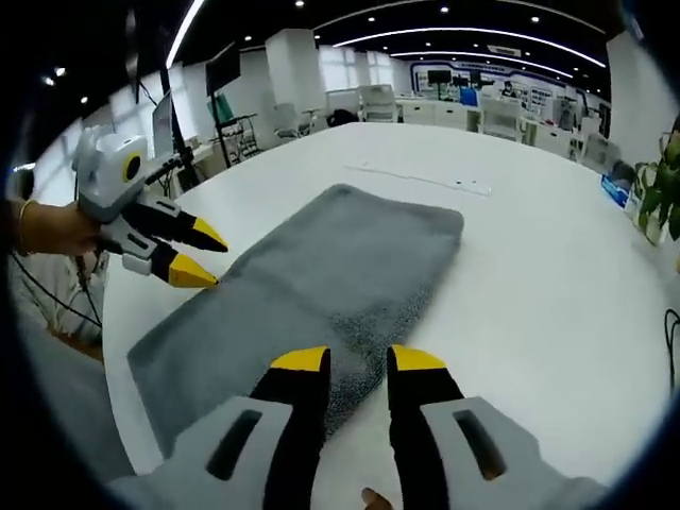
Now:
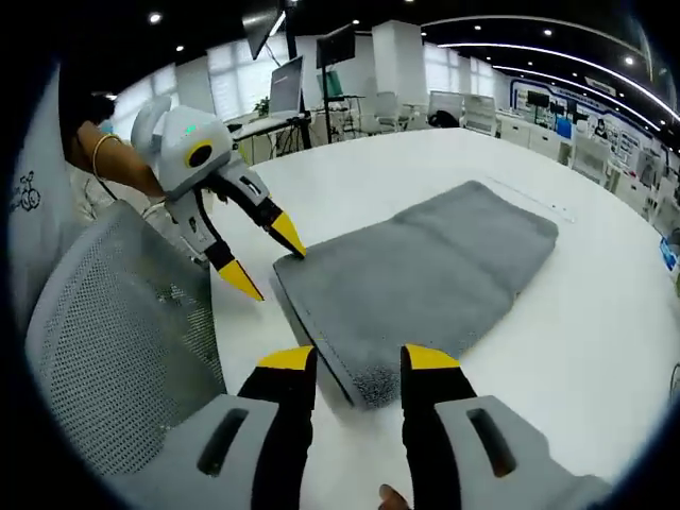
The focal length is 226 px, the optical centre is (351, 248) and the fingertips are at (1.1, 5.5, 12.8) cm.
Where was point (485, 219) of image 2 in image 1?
[356, 230]
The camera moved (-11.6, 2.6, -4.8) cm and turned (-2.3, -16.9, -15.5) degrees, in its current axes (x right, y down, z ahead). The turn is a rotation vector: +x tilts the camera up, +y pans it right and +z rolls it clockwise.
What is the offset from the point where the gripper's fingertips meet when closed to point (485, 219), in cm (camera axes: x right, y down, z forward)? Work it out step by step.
In image 1: (356, 230)
Lens distortion: too large to triangulate
Estimated depth ≈ 28.2 cm
Right of the camera ≈ 19.3 cm
Down from the camera ≈ -4.2 cm
From the fingertips = (right, down, depth) − fingertips = (19.3, -4.2, 28.2) − (1.1, 5.5, 12.8) = (18.2, -9.7, 15.4) cm
If I closed now, would that point be between the fingertips? no
